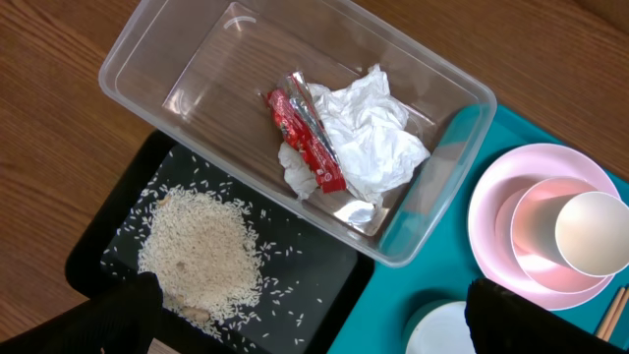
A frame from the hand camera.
gripper has to go left to reach the black tray at 330,269?
[A] Yes
[B] No
B
After a 150 millimetres push forward along its pointing axis, is the end effector still shy of the white tissue at 380,152?
[A] No
[B] Yes
B
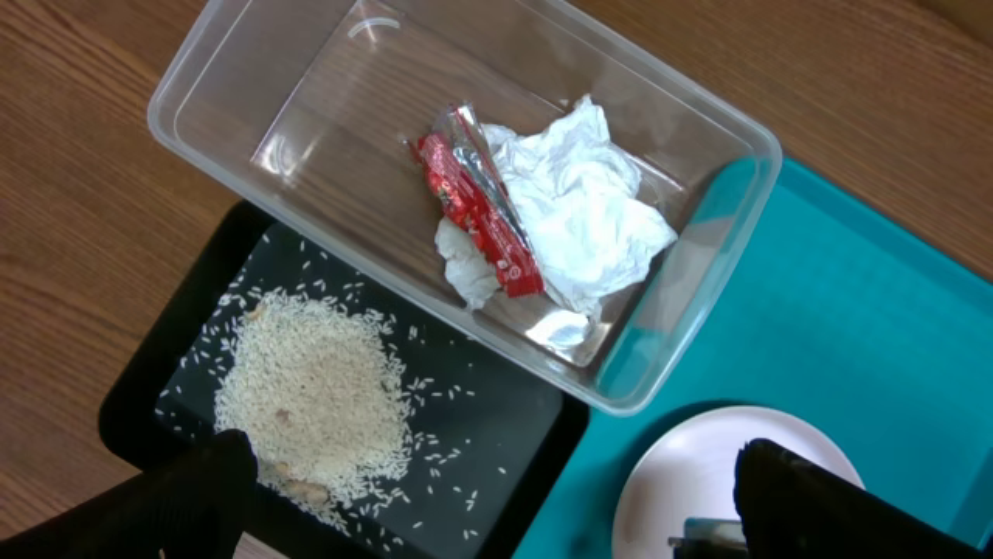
gripper has to go left to reach the black tray at 522,421?
[A] No
[B] Yes
A
After a 94 millimetres push forward along its pointing axis, is the end effector still shy of the black tray at 522,421?
[A] No
[B] Yes
B
